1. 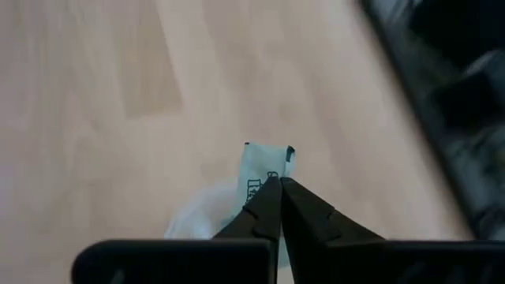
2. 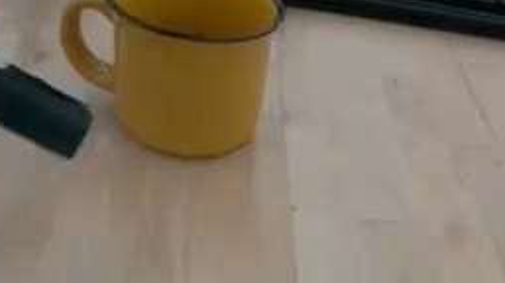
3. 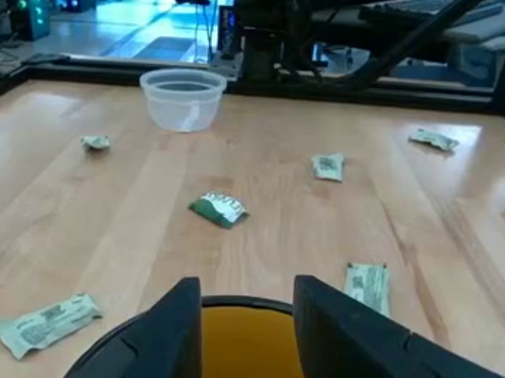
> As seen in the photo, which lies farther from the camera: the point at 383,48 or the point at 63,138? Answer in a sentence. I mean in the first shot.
Of the pair the point at 383,48 and the point at 63,138, the one farther out is the point at 383,48.
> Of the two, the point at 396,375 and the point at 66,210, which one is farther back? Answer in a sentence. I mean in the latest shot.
Of the two, the point at 396,375 and the point at 66,210, the farther is the point at 66,210.
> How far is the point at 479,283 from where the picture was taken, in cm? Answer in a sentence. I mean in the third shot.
The picture puts the point at 479,283 at a depth of 35.3 centimetres.
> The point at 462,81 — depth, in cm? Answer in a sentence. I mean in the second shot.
In camera coordinates, the point at 462,81 has a depth of 59.8 centimetres.
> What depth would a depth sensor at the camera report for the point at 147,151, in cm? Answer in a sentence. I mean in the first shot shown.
The point at 147,151 is at a depth of 20.6 centimetres.
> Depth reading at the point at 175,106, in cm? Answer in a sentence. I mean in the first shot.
Seen from the camera, the point at 175,106 lies at a depth of 22.6 centimetres.
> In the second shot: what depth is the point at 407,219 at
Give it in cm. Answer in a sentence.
The camera depth at the point at 407,219 is 42.7 centimetres.
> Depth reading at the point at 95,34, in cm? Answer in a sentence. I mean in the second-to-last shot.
Looking through the camera, the point at 95,34 is about 56.5 centimetres away.
